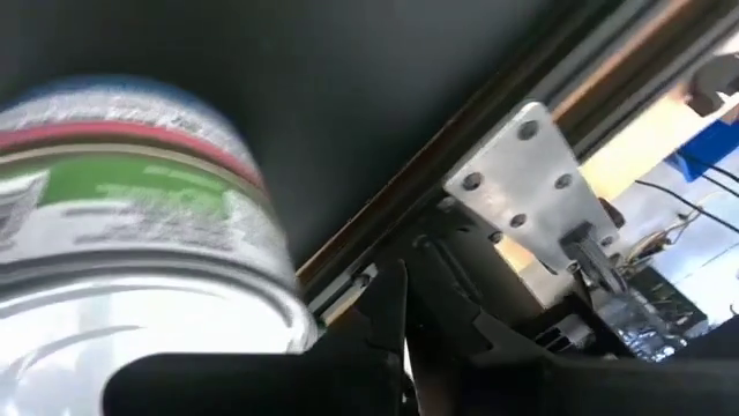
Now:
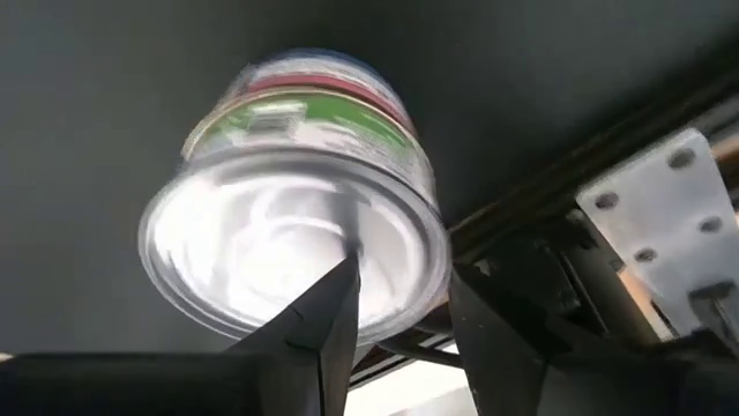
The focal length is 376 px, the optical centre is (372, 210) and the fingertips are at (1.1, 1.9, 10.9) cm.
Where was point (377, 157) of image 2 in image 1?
[164, 233]
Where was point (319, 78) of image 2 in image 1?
[76, 126]
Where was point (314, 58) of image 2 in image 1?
[79, 93]
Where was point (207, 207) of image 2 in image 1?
out of view
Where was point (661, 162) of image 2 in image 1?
[510, 136]
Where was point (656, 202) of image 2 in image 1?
[516, 171]
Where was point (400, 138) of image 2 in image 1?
[211, 183]
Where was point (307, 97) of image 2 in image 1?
[53, 163]
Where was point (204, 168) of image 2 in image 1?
out of view
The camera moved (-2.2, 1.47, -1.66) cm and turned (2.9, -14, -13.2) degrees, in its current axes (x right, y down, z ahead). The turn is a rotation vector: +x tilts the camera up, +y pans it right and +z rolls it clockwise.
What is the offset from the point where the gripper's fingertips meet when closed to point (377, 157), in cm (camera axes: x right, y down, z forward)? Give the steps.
In image 1: (164, 233)
Lens distortion: small
Corrected for the turn = (164, 233) rotated by (-2.9, 14, 13.2) degrees = (269, 215)
Shift in x = 269 - 377 = -108 px
Pixels from centre = 269 - 372 = -103 px
Depth = (focal length * move right - pixels from centre * move ahead) / shift = (376 * (-2.2) - (-103) * (-1.66)) / (-108) = (-827.2 - 170.98) / (-108) = -998.18 / (-108) = 9.2 cm
Right of the camera = (x - centre x) * depth / focal length = (377 - 372) * 9.2 / 376 = 0.1 cm
Down from the camera = (y - centre y) * depth / focal length = (157 - 210) * 9.2 / 376 = -1.3 cm
From the fingertips = (right, down, depth) - fingertips = (0.1, -1.3, 9.2) - (1.1, 1.9, 10.9) = (-1.0, -3.2, -1.7) cm
Would the fingertips close on that exact spot? no
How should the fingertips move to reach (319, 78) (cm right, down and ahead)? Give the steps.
In image 1: (76, 126)
Lens distortion: small
Corrected for the turn = (76, 126) rotated by (-2.9, 14, 13.2) degrees = (225, 109)
Shift in x = 225 - 319 = -94 px
Pixels from centre = 225 - 372 = -147 px
Depth = (focal length * move right - pixels from centre * move ahead) / shift = (376 * (-2.2) - (-147) * (-1.66)) / (-94) = (-827.2 - 244.02) / (-94) = -1071.22 / (-94) = 11.4 cm
Right of the camera = (x - centre x) * depth / focal length = (319 - 372) * 11.4 / 376 = -1.6 cm
Down from the camera = (y - centre y) * depth / focal length = (78 - 210) * 11.4 / 376 = -4.0 cm
From the fingertips = (right, down, depth) - fingertips = (-1.6, -4.0, 11.4) - (1.1, 1.9, 10.9) = (-2.7, -5.9, 0.5) cm
Would the fingertips close on that exact spot? no
